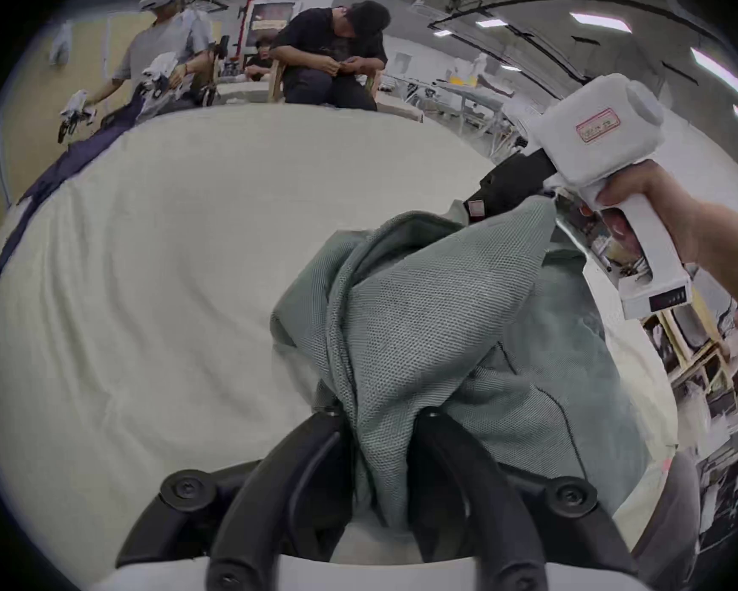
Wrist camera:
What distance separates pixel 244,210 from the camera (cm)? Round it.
22 centimetres

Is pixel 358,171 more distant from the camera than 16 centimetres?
yes

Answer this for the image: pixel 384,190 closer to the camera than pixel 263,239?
no

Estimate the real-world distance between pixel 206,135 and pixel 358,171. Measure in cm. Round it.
38 centimetres

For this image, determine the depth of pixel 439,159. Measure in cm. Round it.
47 centimetres

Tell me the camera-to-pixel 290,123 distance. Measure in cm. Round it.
48 centimetres

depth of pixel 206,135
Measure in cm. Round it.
37 centimetres

